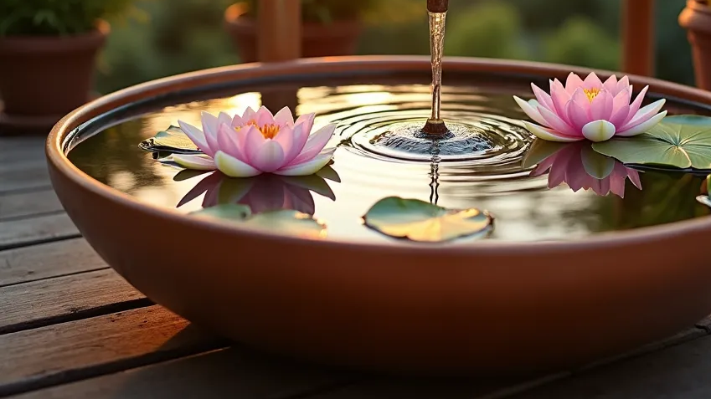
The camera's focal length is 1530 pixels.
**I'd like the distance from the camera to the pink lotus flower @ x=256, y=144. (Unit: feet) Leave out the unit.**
3.6

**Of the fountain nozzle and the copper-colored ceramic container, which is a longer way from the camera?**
fountain nozzle

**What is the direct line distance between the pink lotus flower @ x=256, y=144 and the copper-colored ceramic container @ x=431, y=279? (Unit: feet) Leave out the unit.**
0.7

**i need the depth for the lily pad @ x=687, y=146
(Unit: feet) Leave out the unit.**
4.0

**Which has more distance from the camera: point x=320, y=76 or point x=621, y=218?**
point x=320, y=76

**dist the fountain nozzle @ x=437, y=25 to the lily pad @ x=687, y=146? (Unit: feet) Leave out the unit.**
0.7

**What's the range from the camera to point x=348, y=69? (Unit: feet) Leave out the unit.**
4.9

